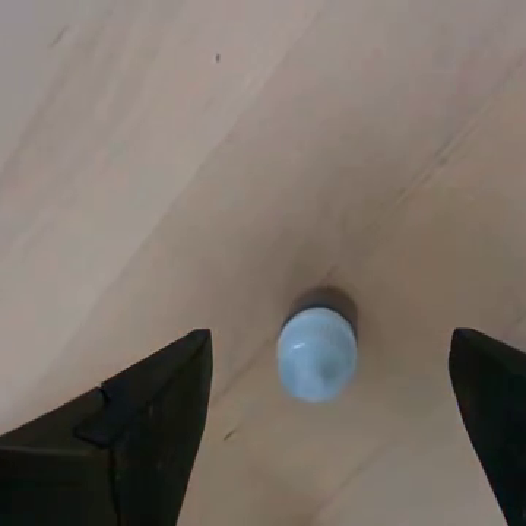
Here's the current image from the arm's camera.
The distance from the fingertips to the tiny white-capped dropper bottle located at (316, 355) is 0.3 centimetres.
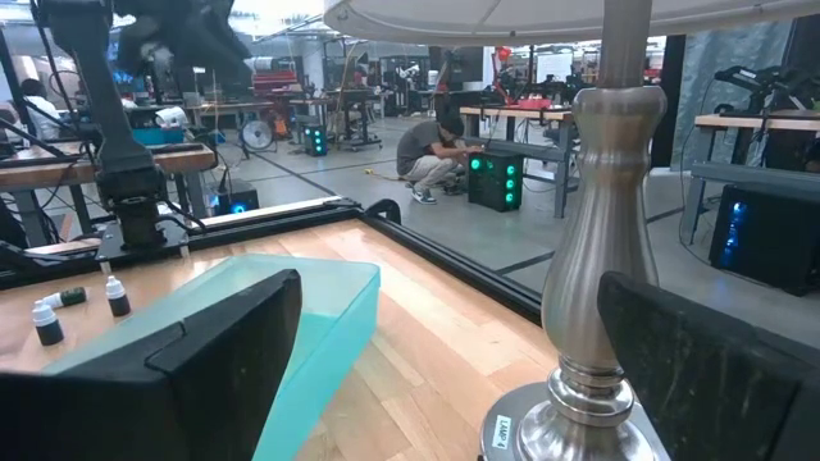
The distance from the fingertips to the metal stem located at (579, 282) is 12.6 centimetres.
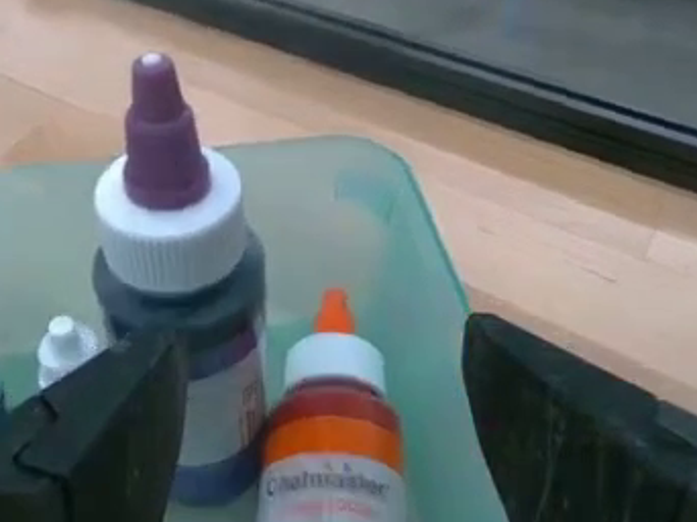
The distance from the fingertips to the upright orange food coloring bottle located at (325, 457) is 4.3 centimetres.
